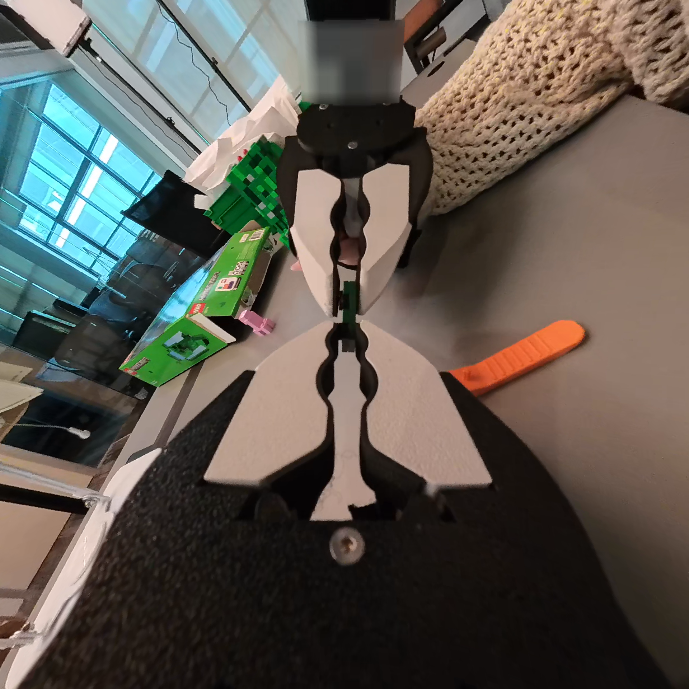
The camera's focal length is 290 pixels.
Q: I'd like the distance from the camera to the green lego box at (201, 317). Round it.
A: Roughly 39 cm.
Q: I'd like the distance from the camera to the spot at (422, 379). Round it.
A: Roughly 9 cm.
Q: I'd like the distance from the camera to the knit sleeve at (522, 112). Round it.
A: Roughly 21 cm.
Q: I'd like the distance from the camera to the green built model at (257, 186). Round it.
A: Roughly 37 cm.
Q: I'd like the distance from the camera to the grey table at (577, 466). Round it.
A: Roughly 11 cm.
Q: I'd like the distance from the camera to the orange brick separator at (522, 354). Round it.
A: Roughly 15 cm.
